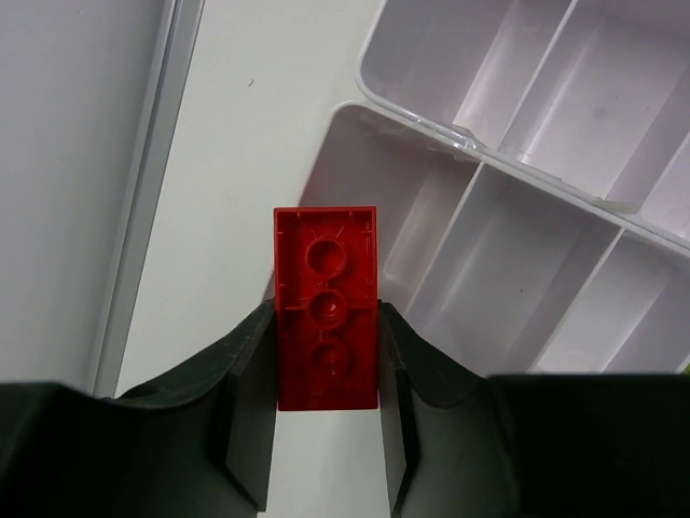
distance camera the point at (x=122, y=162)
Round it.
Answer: 0.38 m
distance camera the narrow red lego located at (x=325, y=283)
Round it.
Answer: 0.13 m
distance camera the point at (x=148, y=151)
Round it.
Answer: 0.36 m
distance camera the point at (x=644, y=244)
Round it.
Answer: 0.22 m
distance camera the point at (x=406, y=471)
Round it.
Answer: 0.07 m
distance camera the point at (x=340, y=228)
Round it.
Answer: 0.13 m
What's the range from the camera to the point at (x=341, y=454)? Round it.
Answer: 0.31 m
